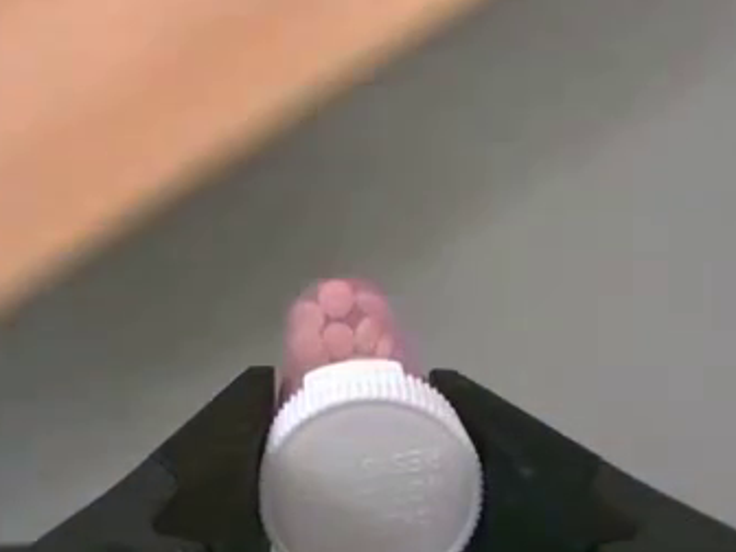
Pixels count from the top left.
Estimate the distance that separates the spot at x=642, y=458 and the spot at x=518, y=235.
A. 91 millimetres
B. 46 millimetres
A
Report the depth value at the spot at x=509, y=283.
A. 76 millimetres
B. 135 millimetres
C. 42 millimetres
D. 241 millimetres
D
Estimate the camera's range to the spot at x=498, y=213.
A. 497 millimetres
B. 238 millimetres
C. 720 millimetres
D. 344 millimetres
B
What's the z-distance of the spot at x=642, y=458 from the camera?
A. 162 millimetres
B. 103 millimetres
C. 257 millimetres
C
I want to know how far the spot at x=461, y=215 is from the spot at x=704, y=84.
A. 257 millimetres
B. 52 millimetres
C. 151 millimetres
D. 89 millimetres
D
